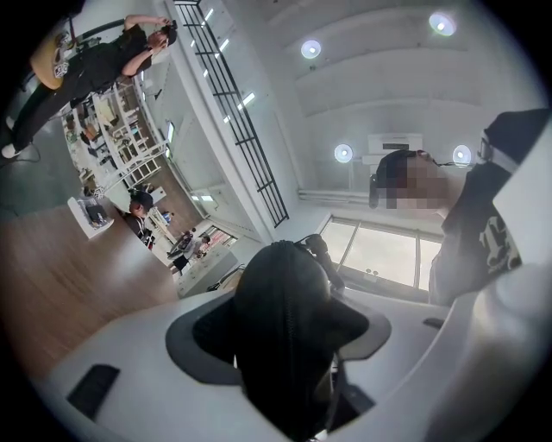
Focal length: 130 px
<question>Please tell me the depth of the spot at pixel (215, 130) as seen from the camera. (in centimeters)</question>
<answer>220.9 cm.</answer>
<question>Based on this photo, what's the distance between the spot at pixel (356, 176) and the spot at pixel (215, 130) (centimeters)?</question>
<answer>403.3 cm.</answer>
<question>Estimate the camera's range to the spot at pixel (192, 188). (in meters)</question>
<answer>6.078 m.</answer>
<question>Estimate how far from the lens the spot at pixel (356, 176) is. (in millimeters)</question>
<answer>3623 mm.</answer>
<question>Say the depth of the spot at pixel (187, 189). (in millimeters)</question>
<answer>6254 mm.</answer>
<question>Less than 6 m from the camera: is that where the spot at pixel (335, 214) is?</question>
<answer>Yes.</answer>
